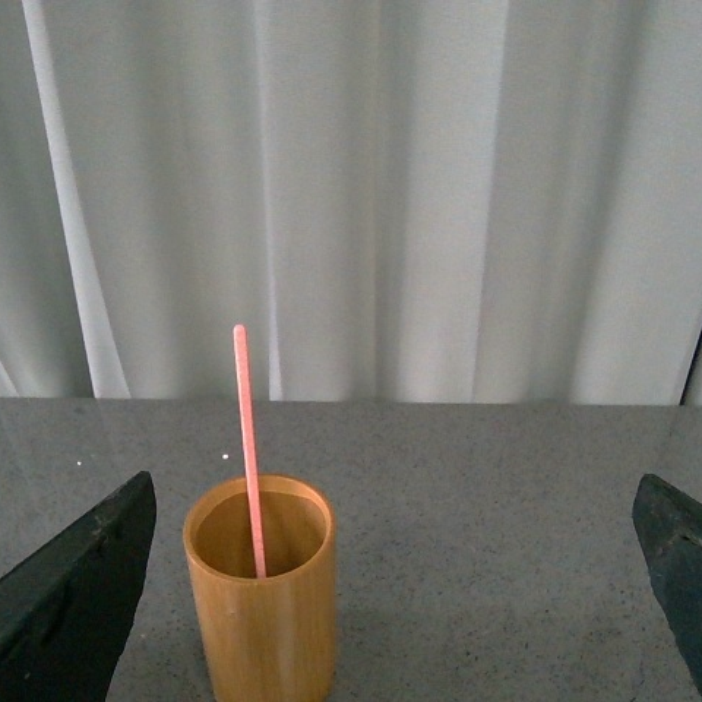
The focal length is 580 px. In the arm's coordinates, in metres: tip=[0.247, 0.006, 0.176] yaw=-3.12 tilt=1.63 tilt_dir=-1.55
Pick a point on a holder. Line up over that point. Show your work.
Holder: pixel (261, 588)
Where the gripper would land: below the picture
Error right in the picture ≈ -0.049 m
Error up in the picture ≈ 0.121 m
Picture right, in the arm's axes = (cos(yaw), sin(yaw)) = (cos(-3.12), sin(-3.12)) = (-1.000, -0.022)
Picture up, in the arm's axes = (-sin(yaw), cos(yaw)) = (0.022, -1.000)
Move = error right · picture right + error up · picture up = -0.049 · (-1.000, -0.022) + 0.121 · (0.022, -1.000) = (0.052, -0.120) m
New position = tip + move = (0.247, 0.006) + (0.052, -0.120) = (0.299, -0.114) m
Length of the move = √(0.052² + (-0.120)²) = 0.131 m
Lined up before moving (within 0.02 m)? 0.131 ≥ 0.02, so no
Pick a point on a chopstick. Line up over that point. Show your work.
Chopstick: pixel (247, 438)
Where the gripper would land: below the picture
Error right in the picture ≈ -0.063 m
Error up in the picture ≈ 0.197 m
Picture right, in the arm's axes = (cos(yaw), sin(yaw)) = (cos(-3.12), sin(-3.12)) = (-1.000, -0.022)
Picture up, in the arm's axes = (-sin(yaw), cos(yaw)) = (0.022, -1.000)
Move = error right · picture right + error up · picture up = -0.063 · (-1.000, -0.022) + 0.197 · (0.022, -1.000) = (0.067, -0.196) m
New position = tip + move = (0.247, 0.006) + (0.067, -0.196) = (0.314, -0.190) m
Length of the move = √(0.067² + (-0.196)²) = 0.207 m
Lined up before moving (within 0.02 m)? 0.207 ≥ 0.02, so no
